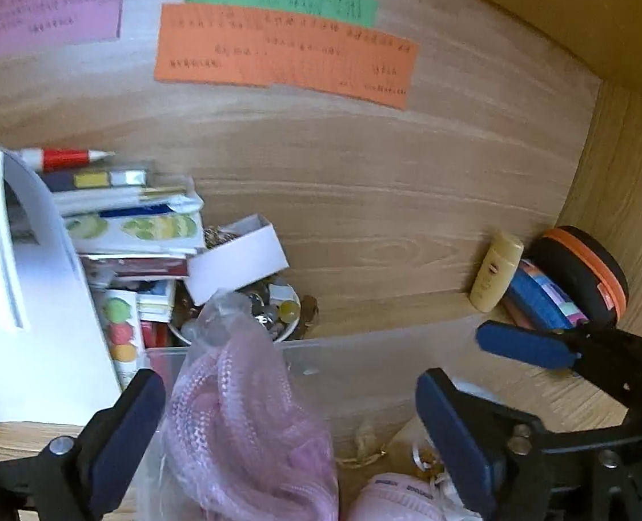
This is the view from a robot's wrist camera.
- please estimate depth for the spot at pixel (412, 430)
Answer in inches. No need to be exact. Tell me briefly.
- About 8 inches from the camera.
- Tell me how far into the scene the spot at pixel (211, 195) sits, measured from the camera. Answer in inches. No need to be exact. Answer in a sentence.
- I'd say 11 inches.
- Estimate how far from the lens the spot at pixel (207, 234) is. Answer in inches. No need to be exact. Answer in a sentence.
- I'd estimate 10 inches.
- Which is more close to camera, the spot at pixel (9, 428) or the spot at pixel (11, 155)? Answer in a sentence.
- The spot at pixel (11, 155) is nearer the lens.
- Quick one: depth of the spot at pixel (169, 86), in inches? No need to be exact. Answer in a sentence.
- The camera is 9 inches from the spot at pixel (169, 86).
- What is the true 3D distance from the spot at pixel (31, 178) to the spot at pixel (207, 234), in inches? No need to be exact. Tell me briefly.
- About 7 inches, straight-line.
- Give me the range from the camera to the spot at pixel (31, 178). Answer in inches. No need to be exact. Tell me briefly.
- 3 inches.
